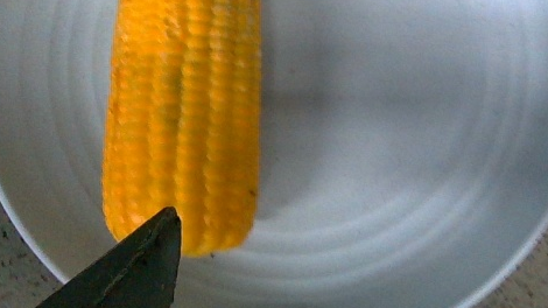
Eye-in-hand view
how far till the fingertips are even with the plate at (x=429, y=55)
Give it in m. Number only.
0.099
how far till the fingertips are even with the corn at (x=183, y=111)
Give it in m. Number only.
0.045
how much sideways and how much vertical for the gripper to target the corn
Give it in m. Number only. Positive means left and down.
(0.053, -0.001)
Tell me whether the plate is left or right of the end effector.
right
